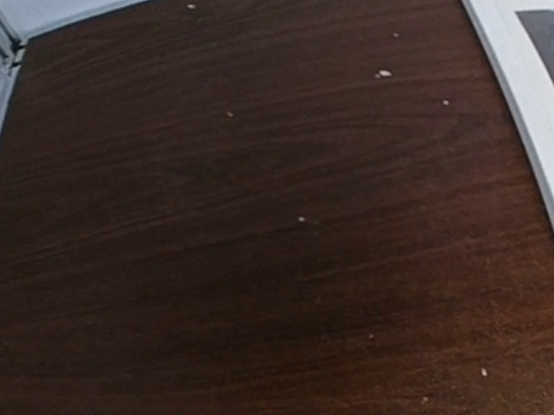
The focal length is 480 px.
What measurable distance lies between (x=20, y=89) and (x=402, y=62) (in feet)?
1.237

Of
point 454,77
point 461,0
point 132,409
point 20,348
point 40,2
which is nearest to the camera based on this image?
point 132,409

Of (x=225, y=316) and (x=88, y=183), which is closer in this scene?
(x=225, y=316)

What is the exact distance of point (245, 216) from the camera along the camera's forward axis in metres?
0.328

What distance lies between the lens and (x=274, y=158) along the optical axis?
1.138ft

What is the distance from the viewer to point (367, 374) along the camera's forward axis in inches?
10.43

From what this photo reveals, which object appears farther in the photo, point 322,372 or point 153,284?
point 153,284

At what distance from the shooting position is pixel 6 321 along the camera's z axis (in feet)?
1.052

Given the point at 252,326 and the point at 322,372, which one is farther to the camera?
the point at 252,326

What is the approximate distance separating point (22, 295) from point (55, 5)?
1.133 feet

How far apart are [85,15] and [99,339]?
1.214 ft

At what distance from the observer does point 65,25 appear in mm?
484

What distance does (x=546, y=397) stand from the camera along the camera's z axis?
0.236m

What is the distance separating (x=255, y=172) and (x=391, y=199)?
98 mm

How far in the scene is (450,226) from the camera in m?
0.299

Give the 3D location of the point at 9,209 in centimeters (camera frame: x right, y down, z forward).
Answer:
(-22.9, 0.2, 37.0)

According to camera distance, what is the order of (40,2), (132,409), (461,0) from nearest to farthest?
1. (132,409)
2. (461,0)
3. (40,2)

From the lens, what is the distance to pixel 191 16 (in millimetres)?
445

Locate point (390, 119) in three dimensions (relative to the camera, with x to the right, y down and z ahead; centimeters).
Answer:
(8.3, -6.5, 34.6)

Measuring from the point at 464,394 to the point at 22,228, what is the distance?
0.347 metres

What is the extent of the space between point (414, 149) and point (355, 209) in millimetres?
64

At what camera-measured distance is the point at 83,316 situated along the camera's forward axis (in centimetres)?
31.2

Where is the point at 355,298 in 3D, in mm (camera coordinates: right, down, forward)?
(48, 56, 288)
